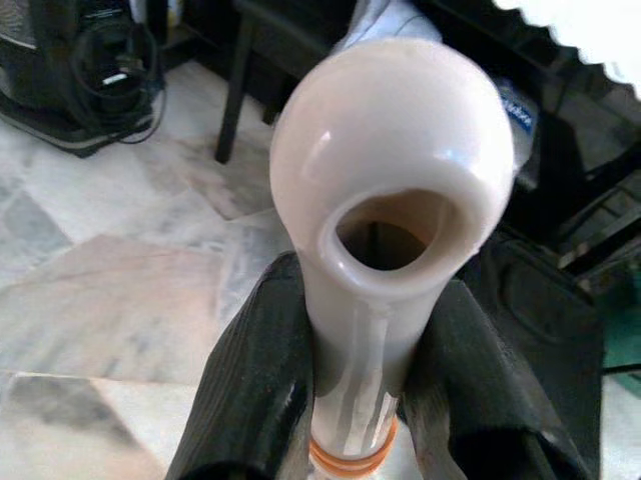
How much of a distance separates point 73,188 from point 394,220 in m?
0.998

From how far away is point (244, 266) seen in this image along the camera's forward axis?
91.9 cm

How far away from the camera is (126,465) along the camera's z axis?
0.654 m

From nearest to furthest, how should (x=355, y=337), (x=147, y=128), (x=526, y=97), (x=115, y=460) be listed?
1. (x=355, y=337)
2. (x=115, y=460)
3. (x=526, y=97)
4. (x=147, y=128)

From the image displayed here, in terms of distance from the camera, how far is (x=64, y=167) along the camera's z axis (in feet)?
2.962

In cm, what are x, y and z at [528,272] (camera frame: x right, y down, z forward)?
(47.6, 8.0, 96.0)

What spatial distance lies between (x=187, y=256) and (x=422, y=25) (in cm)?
66.3

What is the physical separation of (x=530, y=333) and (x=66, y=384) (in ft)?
2.893

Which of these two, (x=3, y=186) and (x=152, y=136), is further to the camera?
(x=152, y=136)

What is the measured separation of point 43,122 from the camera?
857 millimetres

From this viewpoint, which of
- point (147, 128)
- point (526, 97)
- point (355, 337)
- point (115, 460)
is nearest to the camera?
point (355, 337)

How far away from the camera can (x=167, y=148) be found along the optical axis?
3.379ft

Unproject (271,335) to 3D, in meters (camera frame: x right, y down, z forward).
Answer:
(-0.008, 0.015, 0.063)

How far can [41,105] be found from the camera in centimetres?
84.4

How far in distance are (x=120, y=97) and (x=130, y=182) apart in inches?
7.37

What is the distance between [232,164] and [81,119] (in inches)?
13.99

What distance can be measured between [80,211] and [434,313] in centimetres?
95.9

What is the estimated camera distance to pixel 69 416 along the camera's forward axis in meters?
0.663

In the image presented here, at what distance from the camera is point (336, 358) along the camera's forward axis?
71mm

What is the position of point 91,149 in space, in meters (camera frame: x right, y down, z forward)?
(-0.524, -0.199, 0.911)

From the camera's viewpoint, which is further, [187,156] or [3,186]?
[187,156]

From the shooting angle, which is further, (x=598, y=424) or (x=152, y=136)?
(x=152, y=136)

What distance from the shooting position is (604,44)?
645 millimetres
